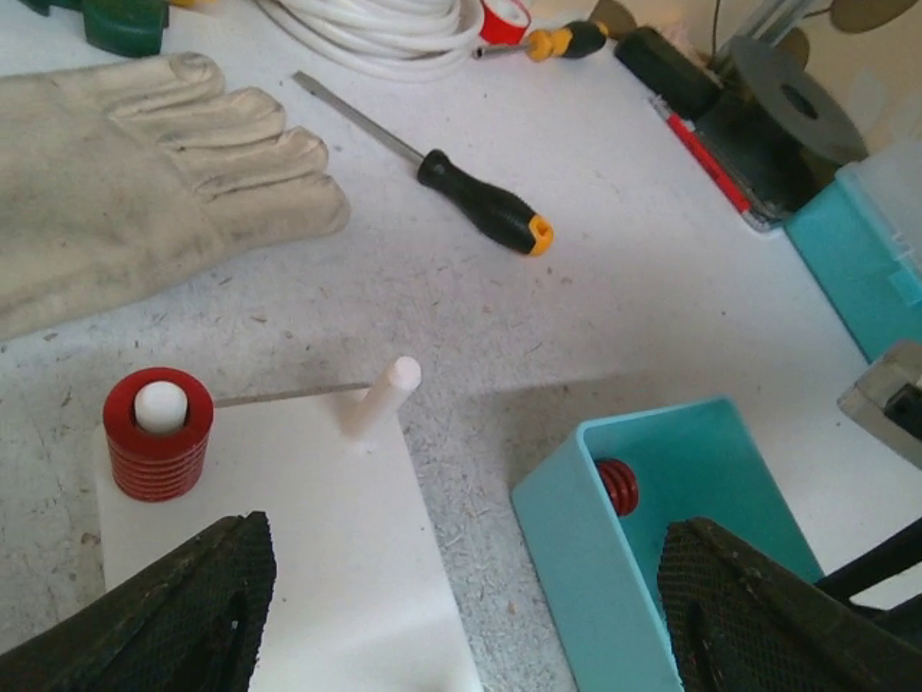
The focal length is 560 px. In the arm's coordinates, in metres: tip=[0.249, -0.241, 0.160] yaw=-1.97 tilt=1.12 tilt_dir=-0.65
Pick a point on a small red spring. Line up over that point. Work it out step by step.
Small red spring: pixel (620, 479)
Spot straight below the gripper: (302, 650)
Error right in the image ≈ 0.143 m
Error up in the image ≈ 0.084 m
Image right, in the arm's axes = (cos(yaw), sin(yaw)) = (cos(-1.97), sin(-1.97)) = (-0.389, -0.921)
Image up, in the arm's axes = (-sin(yaw), cos(yaw)) = (0.921, -0.389)
Move = error right × image right + error up × image up = 0.143 × (-0.389, -0.921) + 0.084 × (0.921, -0.389) = (0.022, -0.164) m
Target = tip + move = (0.249, -0.241) + (0.022, -0.164) = (0.271, -0.405) m
Distance to move = √(0.022² + (-0.164)²) = 0.165 m
Lined up before moving (within 0.02 m)? 0.165 ≥ 0.02, so no
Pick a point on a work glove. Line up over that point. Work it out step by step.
Work glove: pixel (141, 173)
Spot straight below the gripper: (302, 650)
Error right in the image ≈ -0.109 m
Error up in the image ≈ 0.186 m
Image right, in the arm's axes = (cos(yaw), sin(yaw)) = (cos(-1.97), sin(-1.97)) = (-0.389, -0.921)
Image up, in the arm's axes = (-sin(yaw), cos(yaw)) = (0.921, -0.389)
Move = error right × image right + error up × image up = -0.109 × (-0.389, -0.921) + 0.186 × (0.921, -0.389) = (0.214, 0.028) m
Target = tip + move = (0.249, -0.241) + (0.214, 0.028) = (0.463, -0.213) m
Distance to move = √(0.214² + 0.028²) = 0.216 m
Lined up before moving (within 0.02 m)? 0.216 ≥ 0.02, so no
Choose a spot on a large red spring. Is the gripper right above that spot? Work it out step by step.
Large red spring: pixel (154, 467)
Spot straight below the gripper: (302, 650)
Error right in the image ≈ -0.060 m
Error up in the image ≈ 0.040 m
Image right, in the arm's axes = (cos(yaw), sin(yaw)) = (cos(-1.97), sin(-1.97)) = (-0.389, -0.921)
Image up, in the arm's axes = (-sin(yaw), cos(yaw)) = (0.921, -0.389)
Move = error right × image right + error up × image up = -0.060 × (-0.389, -0.921) + 0.040 × (0.921, -0.389) = (0.060, 0.040) m
Target = tip + move = (0.249, -0.241) + (0.060, 0.040) = (0.309, -0.201) m
Distance to move = √(0.060² + 0.040²) = 0.072 m
Lined up (within 0.02 m)? 0.072 ≥ 0.02, so no
